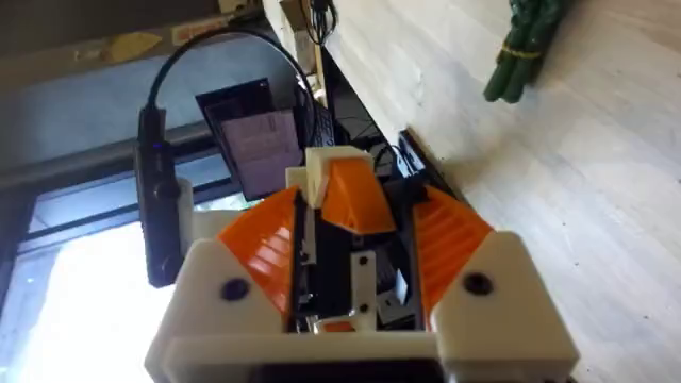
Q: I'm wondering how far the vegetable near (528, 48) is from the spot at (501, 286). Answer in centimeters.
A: Roughly 20.3 cm.
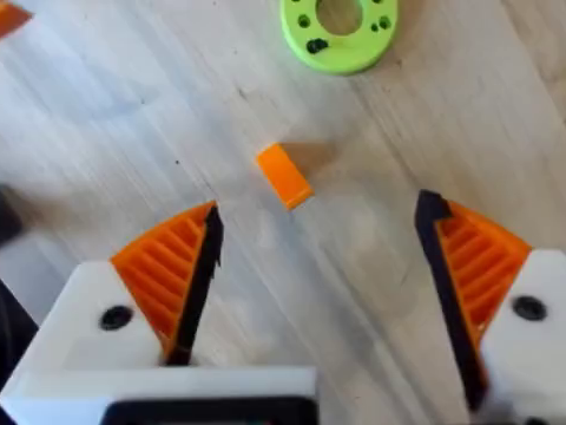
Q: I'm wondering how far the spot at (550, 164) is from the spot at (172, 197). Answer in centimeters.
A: Roughly 32.1 cm.
